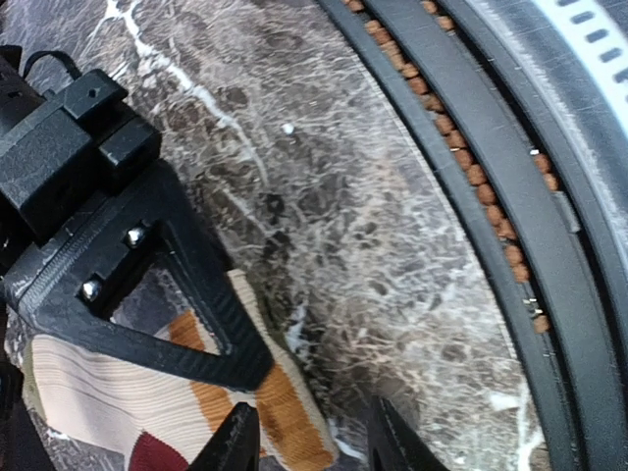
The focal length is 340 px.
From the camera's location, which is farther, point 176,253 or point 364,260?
point 364,260

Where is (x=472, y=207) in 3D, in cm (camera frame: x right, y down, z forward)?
(6.3, -1.1, 11.6)

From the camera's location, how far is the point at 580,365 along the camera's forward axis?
0.326 ft

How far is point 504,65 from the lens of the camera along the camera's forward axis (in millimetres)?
110

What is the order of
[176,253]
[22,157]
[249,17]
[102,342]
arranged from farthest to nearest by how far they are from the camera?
1. [249,17]
2. [176,253]
3. [102,342]
4. [22,157]

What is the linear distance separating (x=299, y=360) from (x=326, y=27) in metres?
0.147

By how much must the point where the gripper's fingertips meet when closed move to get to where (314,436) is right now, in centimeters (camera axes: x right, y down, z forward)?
(0.1, 2.0, 1.7)

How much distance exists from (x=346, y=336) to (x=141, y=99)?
0.162 meters

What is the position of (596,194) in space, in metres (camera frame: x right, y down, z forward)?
(0.115, -0.017, 0.098)

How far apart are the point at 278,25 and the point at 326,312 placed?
0.440 ft

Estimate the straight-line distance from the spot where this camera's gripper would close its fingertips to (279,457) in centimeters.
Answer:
3.6

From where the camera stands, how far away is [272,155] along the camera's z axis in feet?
0.456

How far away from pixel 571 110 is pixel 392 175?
0.272ft

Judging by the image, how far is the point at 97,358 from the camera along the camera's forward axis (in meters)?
0.158

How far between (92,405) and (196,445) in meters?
0.079

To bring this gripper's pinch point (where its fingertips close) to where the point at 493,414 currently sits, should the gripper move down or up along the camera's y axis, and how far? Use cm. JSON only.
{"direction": "down", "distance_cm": 1.9}

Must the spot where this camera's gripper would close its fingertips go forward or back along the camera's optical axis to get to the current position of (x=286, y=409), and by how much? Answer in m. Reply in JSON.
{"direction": "forward", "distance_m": 0.018}

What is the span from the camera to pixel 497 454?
4.25 inches

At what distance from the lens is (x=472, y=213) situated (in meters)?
0.116

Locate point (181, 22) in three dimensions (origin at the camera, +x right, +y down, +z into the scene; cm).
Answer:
(-7.2, -12.4, 15.8)

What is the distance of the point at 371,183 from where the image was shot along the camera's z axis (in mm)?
127

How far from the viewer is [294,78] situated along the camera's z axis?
5.40 inches

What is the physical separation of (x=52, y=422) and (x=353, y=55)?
0.301 m

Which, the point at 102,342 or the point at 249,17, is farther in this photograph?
the point at 249,17

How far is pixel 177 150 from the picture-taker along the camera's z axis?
0.504 feet

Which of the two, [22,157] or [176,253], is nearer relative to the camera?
[22,157]

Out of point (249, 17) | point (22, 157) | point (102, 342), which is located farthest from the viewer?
point (249, 17)
